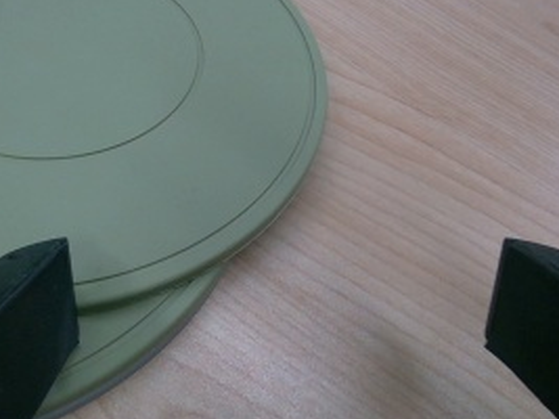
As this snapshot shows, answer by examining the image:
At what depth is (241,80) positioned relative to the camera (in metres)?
0.131

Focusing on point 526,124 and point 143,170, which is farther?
point 526,124

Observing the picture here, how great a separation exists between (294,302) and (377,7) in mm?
139

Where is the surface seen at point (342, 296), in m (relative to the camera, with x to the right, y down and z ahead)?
(0.017, 0.024, 0.124)

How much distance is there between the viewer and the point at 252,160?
114 mm

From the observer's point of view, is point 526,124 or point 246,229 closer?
point 246,229

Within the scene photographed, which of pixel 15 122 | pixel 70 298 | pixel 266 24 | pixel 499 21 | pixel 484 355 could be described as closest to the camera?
pixel 70 298

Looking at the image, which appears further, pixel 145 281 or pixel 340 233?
pixel 340 233

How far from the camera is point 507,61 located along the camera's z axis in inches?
7.68

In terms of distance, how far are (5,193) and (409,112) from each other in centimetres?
13.3

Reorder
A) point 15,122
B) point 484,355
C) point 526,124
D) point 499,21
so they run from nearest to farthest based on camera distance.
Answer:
point 15,122, point 484,355, point 526,124, point 499,21

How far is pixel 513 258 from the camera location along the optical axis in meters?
0.087

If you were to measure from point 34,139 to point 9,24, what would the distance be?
0.155 feet

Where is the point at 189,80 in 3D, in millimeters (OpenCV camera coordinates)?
(-25, -35, 124)

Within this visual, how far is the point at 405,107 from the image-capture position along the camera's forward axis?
16.9 cm

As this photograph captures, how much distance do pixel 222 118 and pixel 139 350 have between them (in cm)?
6.4

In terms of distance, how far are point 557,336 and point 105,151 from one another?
0.312 feet

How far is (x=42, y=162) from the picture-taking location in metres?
0.097

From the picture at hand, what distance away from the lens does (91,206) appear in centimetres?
9.5

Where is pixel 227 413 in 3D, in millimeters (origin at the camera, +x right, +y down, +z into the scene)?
(-12, 47, 103)

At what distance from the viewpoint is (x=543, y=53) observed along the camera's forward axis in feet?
0.665

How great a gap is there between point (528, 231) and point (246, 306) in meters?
0.095

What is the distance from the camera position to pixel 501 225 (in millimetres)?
149
